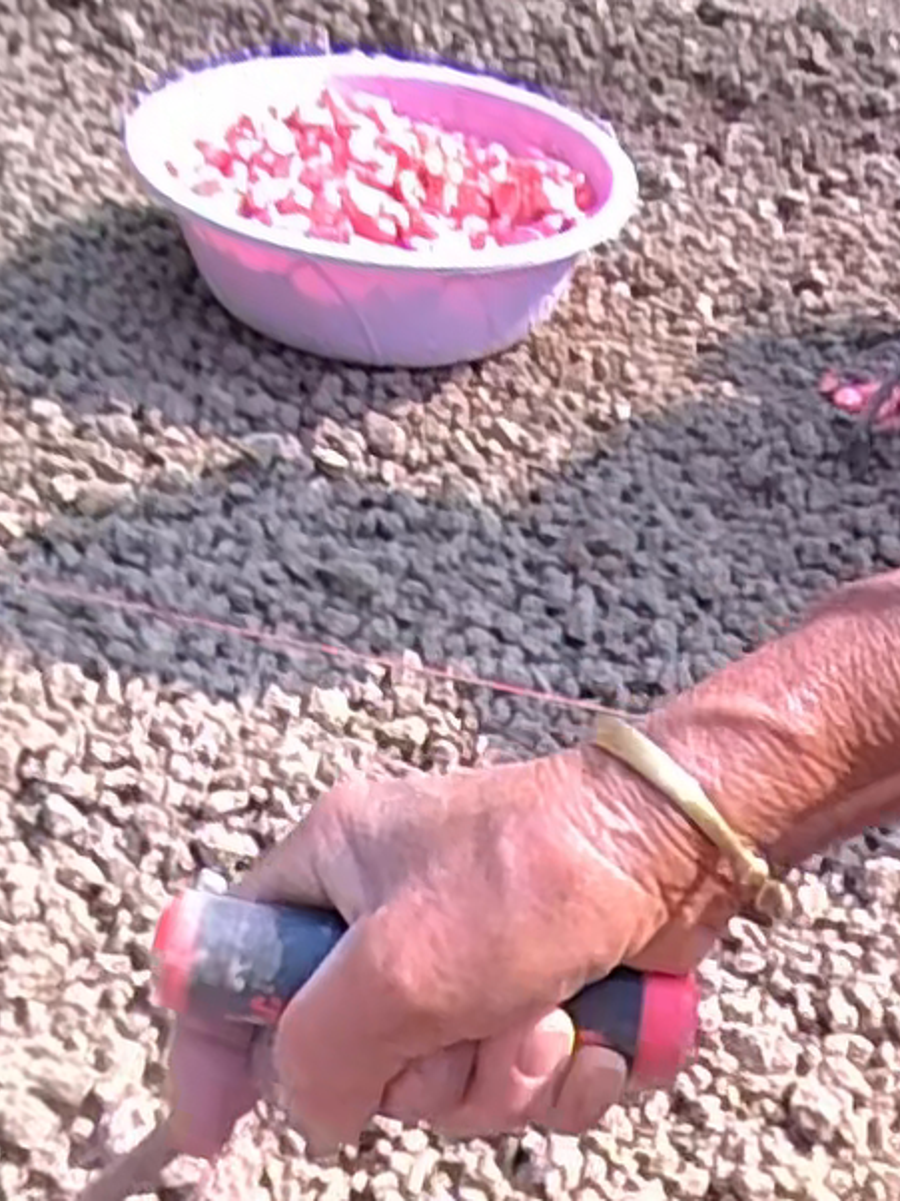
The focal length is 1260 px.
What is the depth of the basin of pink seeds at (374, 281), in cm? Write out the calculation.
Endpoints: (125, 117), (634, 212)
Physical size ≈ 41.8 cm
Size in pixels = √((634 − 125)² + (212 − 117)²) = 518 px
Depth = focal length × physical size / size in pixels = 1260 × 41.8 / 518 = 101.7 cm
